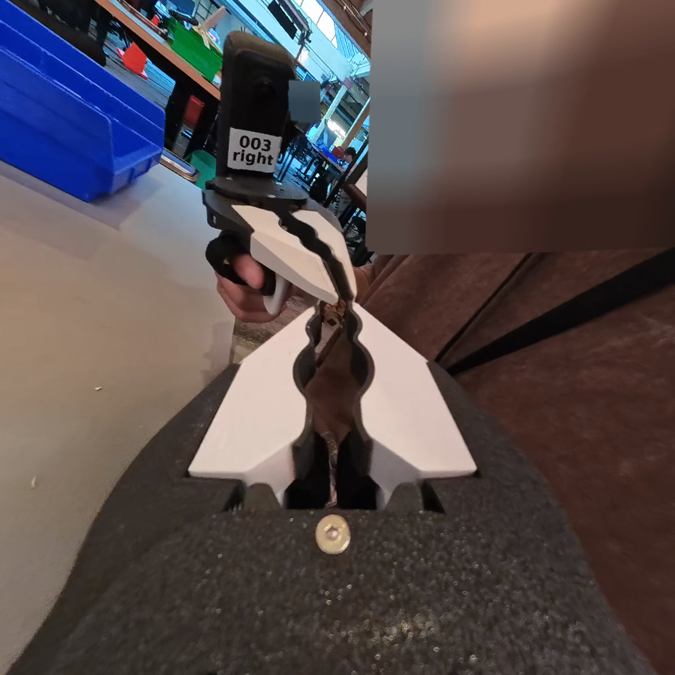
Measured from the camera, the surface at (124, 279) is 28.5 cm away.
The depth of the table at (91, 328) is 22.7 cm.
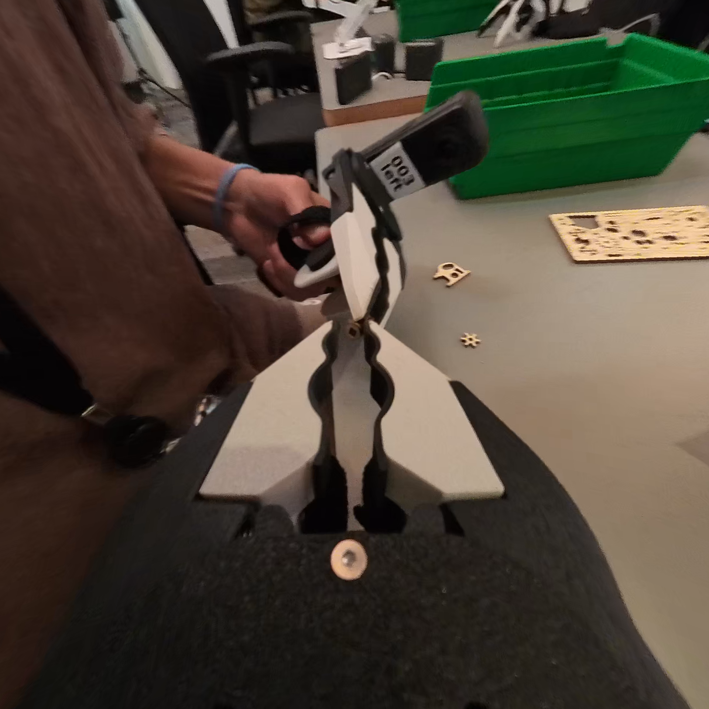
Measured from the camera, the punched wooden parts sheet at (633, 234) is 32.6 cm away.
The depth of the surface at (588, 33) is 74.0 cm.
